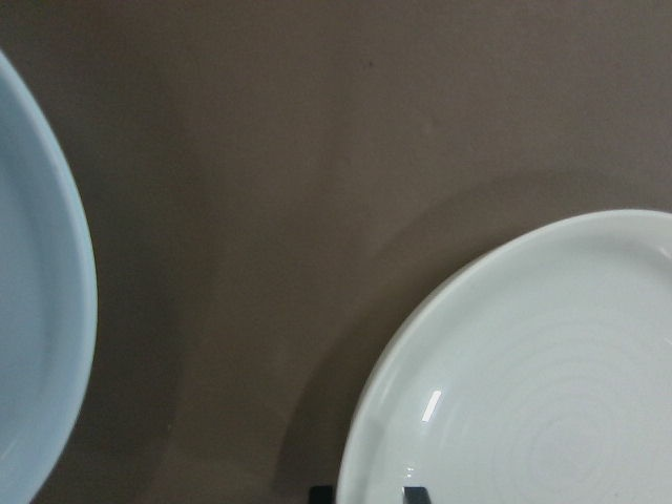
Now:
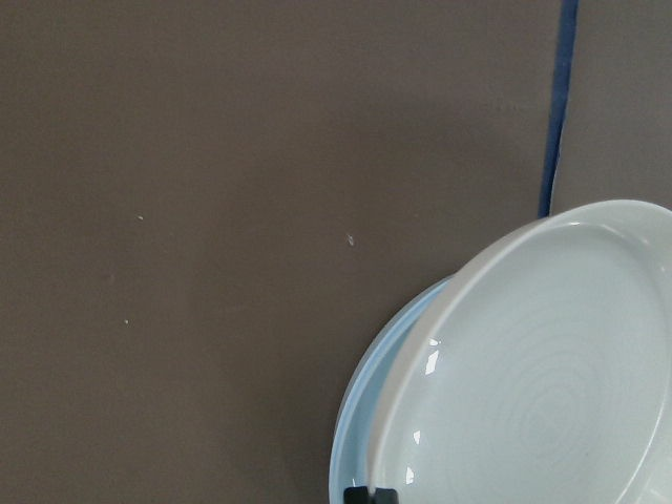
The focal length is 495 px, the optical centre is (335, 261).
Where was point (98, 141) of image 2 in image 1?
out of view
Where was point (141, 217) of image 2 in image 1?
out of view
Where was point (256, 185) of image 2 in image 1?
out of view
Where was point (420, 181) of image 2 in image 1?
out of view
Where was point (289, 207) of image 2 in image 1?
out of view
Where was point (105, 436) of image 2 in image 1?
out of view
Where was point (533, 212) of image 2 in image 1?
out of view
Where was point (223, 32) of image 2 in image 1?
out of view
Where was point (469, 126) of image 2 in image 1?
out of view
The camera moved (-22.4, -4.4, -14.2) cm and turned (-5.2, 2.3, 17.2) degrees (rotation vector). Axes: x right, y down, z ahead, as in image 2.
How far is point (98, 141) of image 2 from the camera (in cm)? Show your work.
Same point in image 1: out of view, so can't triangulate
Depth by eye ≈ 17.2 cm
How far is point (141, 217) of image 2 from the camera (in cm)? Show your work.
Same point in image 1: out of view, so can't triangulate
Depth by eye ≈ 18.1 cm
